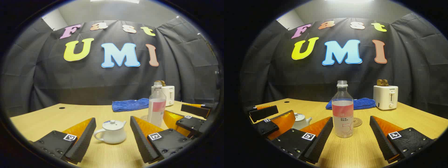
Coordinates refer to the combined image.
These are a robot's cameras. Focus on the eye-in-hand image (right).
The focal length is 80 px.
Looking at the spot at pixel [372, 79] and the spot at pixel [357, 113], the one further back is the spot at pixel [372, 79].
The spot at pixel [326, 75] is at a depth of 626 mm.
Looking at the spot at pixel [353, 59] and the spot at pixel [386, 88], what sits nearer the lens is the spot at pixel [386, 88].
